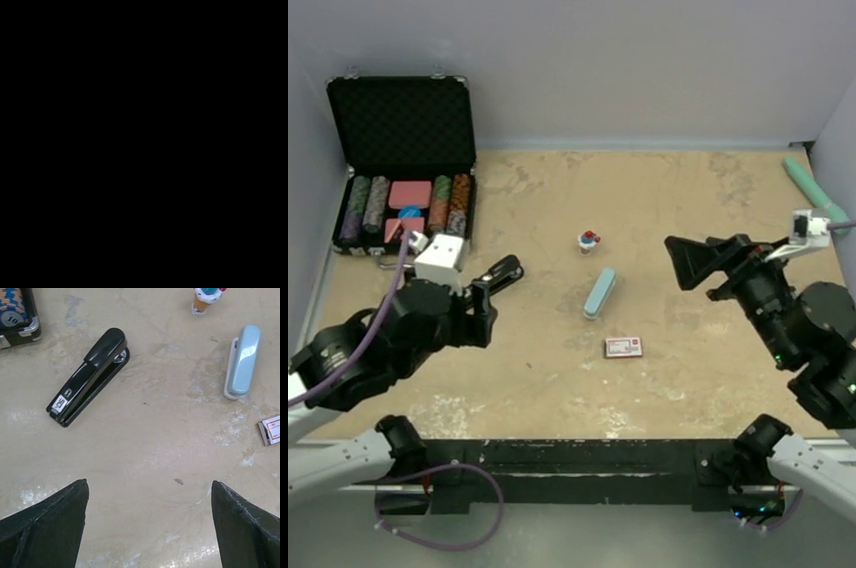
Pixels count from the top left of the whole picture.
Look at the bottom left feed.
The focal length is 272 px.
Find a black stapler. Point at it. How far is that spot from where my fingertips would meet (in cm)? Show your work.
Where the fingertips would meet: at (149, 486), depth ~ 14.8 cm
Black stapler: at (89, 376), depth ~ 35.5 cm
Ahead = object depth - fingertip depth = 35.5 - 14.8 = 20.7 cm
Right of the fingertips ~ -9.0 cm
Down from the fingertips ~ -11.0 cm
Distance = sqrt(ahead**2 + right**2 + down**2) = sqrt(20.7**2 + (-9.0)**2 + (-11.0)**2) = 25.1 cm
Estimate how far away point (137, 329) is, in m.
0.428
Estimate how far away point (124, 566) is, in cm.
36.2
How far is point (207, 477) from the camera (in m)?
0.400
